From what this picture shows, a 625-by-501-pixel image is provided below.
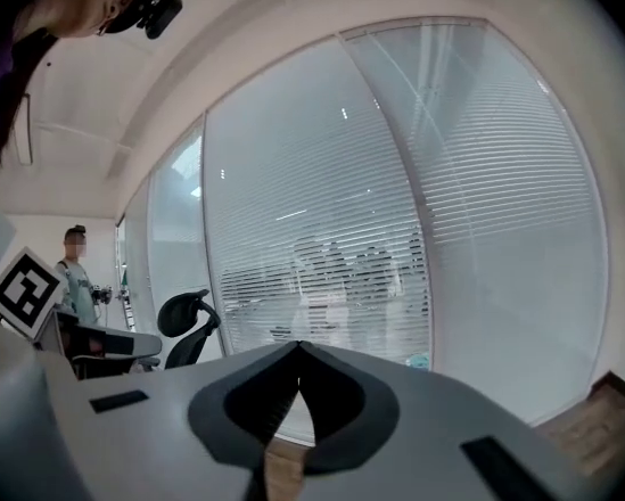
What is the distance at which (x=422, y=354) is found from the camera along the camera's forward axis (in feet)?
1.68

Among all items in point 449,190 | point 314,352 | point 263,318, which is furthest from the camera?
point 263,318

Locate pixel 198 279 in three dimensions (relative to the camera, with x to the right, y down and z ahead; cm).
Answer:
(-72.2, 18.3, 95.5)

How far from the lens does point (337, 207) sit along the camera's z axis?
2.118 feet

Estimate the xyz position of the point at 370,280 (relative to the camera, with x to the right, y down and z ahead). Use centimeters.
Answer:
(20.8, 10.7, 59.7)

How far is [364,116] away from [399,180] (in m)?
0.32

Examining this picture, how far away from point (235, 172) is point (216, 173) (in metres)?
0.17

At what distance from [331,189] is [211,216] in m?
0.72

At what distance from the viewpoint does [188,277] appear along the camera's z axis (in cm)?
100.3

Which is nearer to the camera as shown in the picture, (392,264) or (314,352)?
(314,352)

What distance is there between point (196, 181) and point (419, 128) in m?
1.28

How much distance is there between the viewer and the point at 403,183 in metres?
0.56

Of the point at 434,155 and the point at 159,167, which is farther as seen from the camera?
the point at 159,167

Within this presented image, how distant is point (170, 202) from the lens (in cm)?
113.2

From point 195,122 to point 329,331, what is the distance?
1.78m

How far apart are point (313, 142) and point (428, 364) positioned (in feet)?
3.27

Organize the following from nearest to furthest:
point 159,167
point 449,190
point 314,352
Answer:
point 314,352 < point 449,190 < point 159,167

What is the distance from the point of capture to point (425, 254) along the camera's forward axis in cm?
52.8

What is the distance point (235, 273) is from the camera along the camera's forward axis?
0.83m

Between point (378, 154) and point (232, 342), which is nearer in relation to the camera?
point (378, 154)

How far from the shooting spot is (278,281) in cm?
73.6

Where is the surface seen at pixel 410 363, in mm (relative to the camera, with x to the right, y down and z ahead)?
(370, 418, 525)

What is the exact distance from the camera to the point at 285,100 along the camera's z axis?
739 mm
